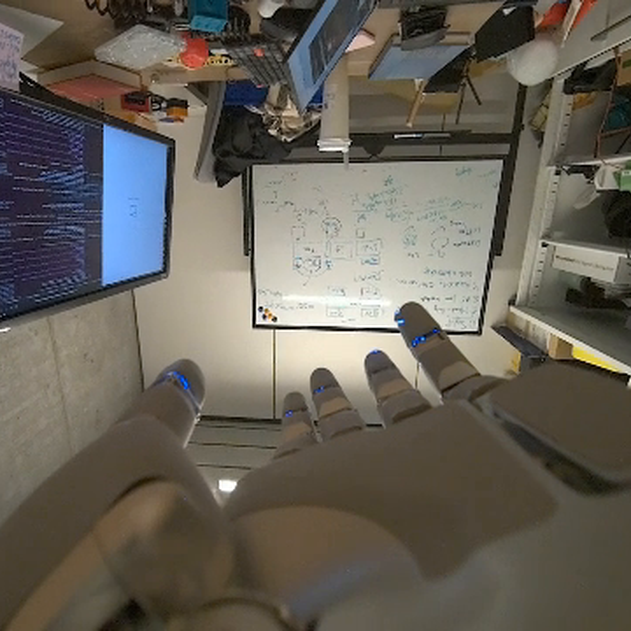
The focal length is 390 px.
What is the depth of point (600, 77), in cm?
157.6
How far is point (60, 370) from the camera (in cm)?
179.1
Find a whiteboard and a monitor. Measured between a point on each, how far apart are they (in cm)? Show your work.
Whiteboard: pixel (374, 228), depth ~ 190.8 cm
Monitor: pixel (67, 169), depth ~ 76.2 cm
Offset in the image plane ~ 91.8 cm
Depth offset = 190.8 - 76.2 = 114.6 cm
Straight-line distance = sqrt(offset in the image plane**2 + depth offset**2) = sqrt(91.8**2 + 114.6**2) = 146.8 cm
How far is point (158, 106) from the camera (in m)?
1.751
